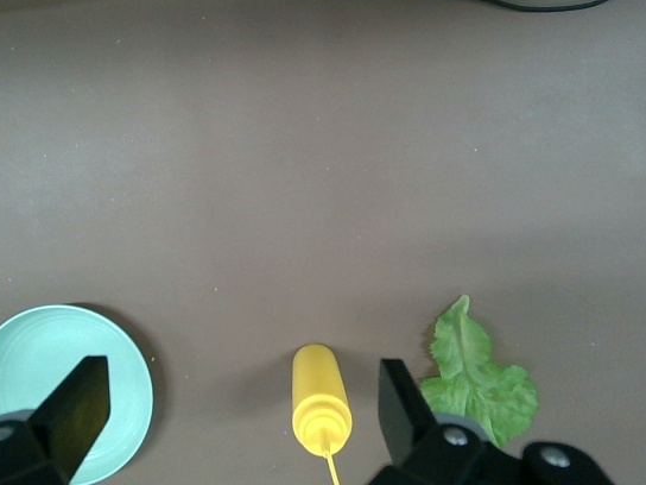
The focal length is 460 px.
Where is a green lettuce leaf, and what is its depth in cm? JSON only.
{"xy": [482, 390], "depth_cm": 48.3}
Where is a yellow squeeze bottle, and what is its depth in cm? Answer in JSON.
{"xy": [321, 420], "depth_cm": 35.2}
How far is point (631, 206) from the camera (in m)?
0.486
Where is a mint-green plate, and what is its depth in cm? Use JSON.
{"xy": [42, 342], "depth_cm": 50.6}
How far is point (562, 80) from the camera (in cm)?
48.6
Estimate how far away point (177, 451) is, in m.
0.510
